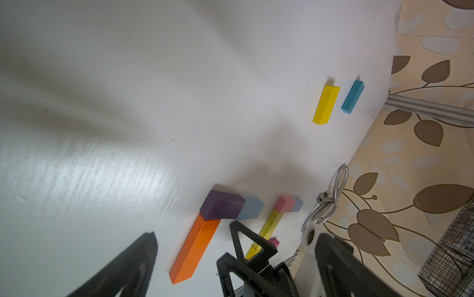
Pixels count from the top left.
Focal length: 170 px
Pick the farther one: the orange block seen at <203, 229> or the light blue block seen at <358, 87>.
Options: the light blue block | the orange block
the light blue block
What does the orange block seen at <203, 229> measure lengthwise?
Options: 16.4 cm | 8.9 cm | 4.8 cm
8.9 cm
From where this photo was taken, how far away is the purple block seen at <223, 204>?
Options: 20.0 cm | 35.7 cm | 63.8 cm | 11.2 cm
20.0 cm
